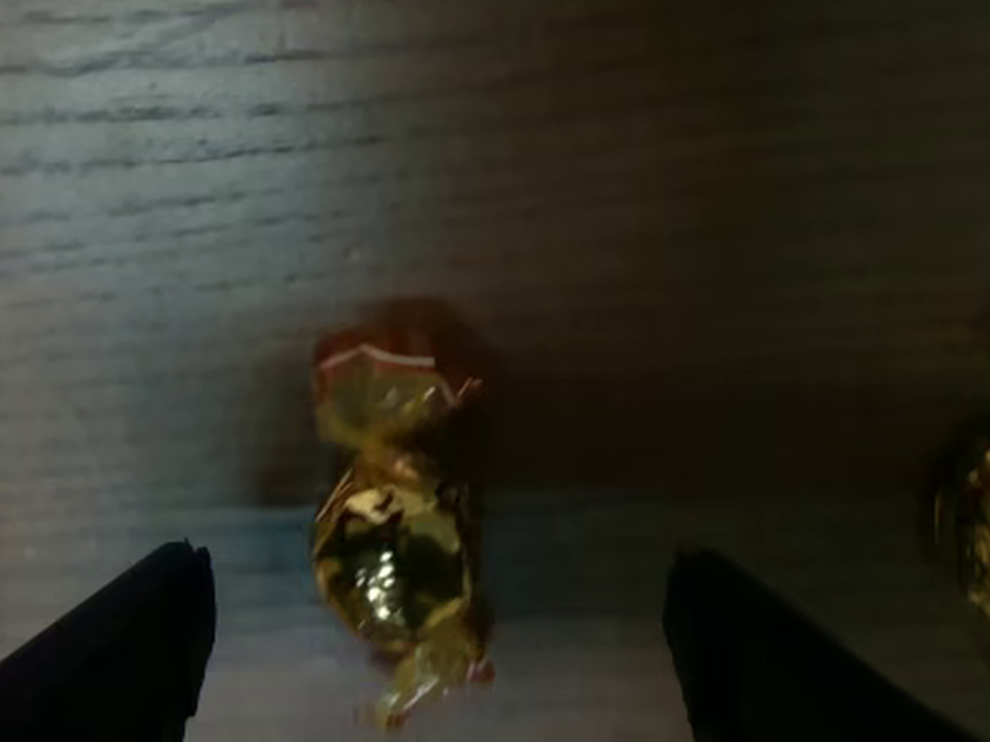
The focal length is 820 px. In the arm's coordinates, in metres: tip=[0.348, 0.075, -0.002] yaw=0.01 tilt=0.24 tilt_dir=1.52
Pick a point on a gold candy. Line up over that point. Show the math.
Gold candy: at (393, 555)
Where the gripper would land: (453, 551)
Error right in the picture ≈ -0.007 m
Error up in the picture ≈ 0.001 m
Picture right, in the arm's axes = (cos(yaw), sin(yaw)) = (cos(0.01), sin(0.01)) = (1.000, 0.010)
Picture up, in the arm's axes = (-sin(yaw), cos(yaw)) = (-0.010, 1.000)
Move = error right · picture right + error up · picture up = -0.007 · (1.000, 0.010) + 0.001 · (-0.010, 1.000) = (-0.007, 0.001) m
Goal = tip + move = (0.348, 0.075) + (-0.007, 0.001) = (0.341, 0.076) m
Distance to move = √((-0.007)² + 0.001²) = 0.007 m
Already lined up (within 0.02 m)? 0.007 < 0.02, so yes
